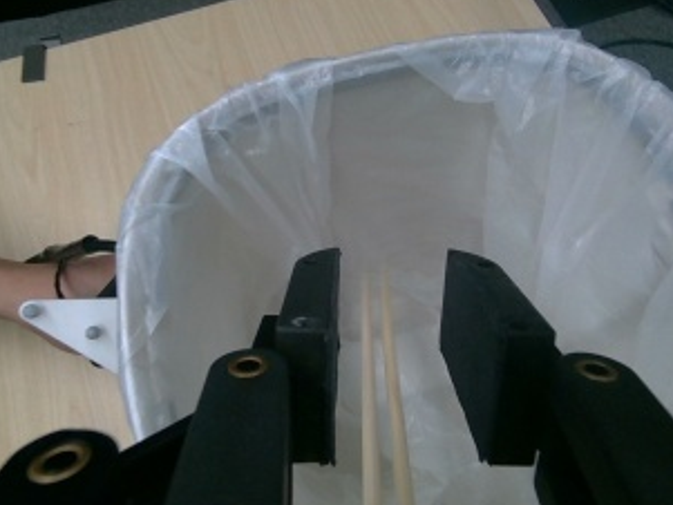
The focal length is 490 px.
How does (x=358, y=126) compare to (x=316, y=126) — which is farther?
(x=358, y=126)

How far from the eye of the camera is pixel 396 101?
0.669 ft

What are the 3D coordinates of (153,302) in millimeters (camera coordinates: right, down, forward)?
(-58, 16, 156)

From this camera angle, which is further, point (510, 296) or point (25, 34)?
point (25, 34)

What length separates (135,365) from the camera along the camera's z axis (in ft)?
0.475

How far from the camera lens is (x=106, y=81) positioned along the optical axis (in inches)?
18.90

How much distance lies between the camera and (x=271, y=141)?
0.191 m

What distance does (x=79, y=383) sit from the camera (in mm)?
378

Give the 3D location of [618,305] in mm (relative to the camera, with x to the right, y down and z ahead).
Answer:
(119, 22, 202)

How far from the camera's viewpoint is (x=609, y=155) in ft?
0.631

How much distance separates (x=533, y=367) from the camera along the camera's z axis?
0.072m

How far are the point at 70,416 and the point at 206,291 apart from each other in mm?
262

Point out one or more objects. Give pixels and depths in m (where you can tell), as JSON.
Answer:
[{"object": "bag", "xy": [586, 242], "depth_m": 0.215}, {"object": "chopsticks", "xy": [396, 421]}]

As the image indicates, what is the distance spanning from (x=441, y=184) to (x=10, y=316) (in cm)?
28.4

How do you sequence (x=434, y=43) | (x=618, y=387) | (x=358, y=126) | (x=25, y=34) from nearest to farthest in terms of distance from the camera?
(x=618, y=387) → (x=434, y=43) → (x=358, y=126) → (x=25, y=34)

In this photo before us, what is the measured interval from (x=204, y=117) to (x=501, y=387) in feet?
0.462

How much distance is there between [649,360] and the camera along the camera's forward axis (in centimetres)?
18.4
